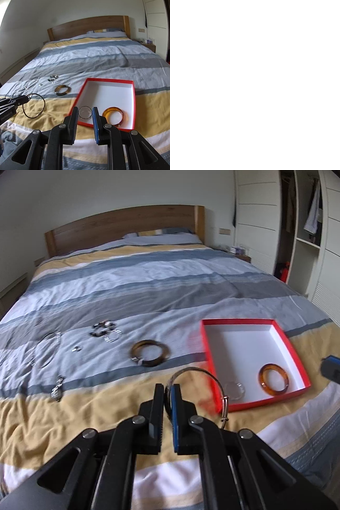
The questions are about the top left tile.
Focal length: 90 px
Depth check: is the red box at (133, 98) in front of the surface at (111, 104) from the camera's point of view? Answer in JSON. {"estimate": true}
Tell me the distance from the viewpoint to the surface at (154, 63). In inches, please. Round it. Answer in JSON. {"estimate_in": 17}
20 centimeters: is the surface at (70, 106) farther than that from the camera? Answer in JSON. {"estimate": true}
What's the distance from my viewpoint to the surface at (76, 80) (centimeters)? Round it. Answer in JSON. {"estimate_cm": 46}
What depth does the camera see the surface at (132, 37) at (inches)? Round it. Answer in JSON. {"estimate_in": 61}
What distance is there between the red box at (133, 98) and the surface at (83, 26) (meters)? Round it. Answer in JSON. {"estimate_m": 1.83}
